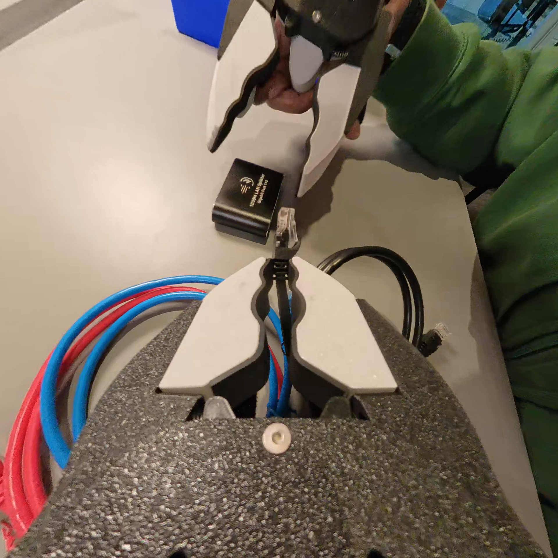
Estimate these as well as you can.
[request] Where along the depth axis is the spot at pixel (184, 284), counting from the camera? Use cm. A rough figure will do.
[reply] About 19 centimetres
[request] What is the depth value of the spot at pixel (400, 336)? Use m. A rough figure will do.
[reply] About 0.08 metres
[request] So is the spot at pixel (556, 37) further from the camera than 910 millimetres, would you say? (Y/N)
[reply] Y
